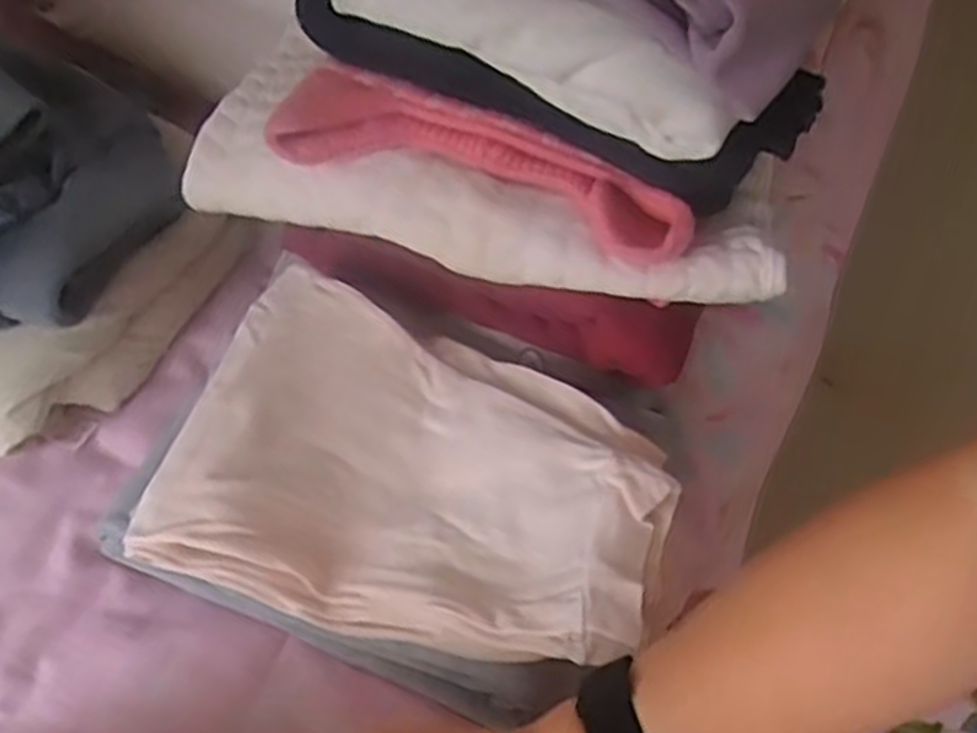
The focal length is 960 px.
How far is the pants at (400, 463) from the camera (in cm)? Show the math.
Endpoints: (165, 452), (641, 640)
True size ≈ 25.3 cm
Apparent size = √((641 - 165)² + (640 - 452)²) = 512 px
Depth = focal length × true size / apparent size = 960 × 25.3 / 512 = 47.4 cm
